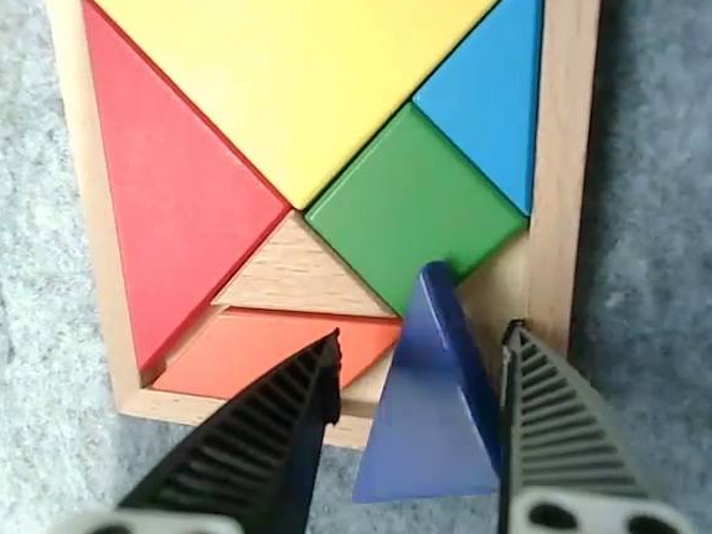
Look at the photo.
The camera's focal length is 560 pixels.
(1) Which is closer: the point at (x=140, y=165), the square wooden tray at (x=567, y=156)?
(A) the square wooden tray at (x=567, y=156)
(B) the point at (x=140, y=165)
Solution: (A)
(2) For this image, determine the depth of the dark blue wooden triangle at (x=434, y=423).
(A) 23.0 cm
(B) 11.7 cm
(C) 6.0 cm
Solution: (B)
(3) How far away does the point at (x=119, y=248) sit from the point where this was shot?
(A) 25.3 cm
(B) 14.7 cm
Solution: (B)
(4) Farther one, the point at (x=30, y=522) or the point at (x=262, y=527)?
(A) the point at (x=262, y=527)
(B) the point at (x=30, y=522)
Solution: (B)
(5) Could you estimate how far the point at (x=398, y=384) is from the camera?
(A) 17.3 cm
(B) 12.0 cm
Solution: (B)
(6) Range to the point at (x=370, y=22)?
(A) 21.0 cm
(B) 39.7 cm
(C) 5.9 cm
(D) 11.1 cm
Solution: (D)
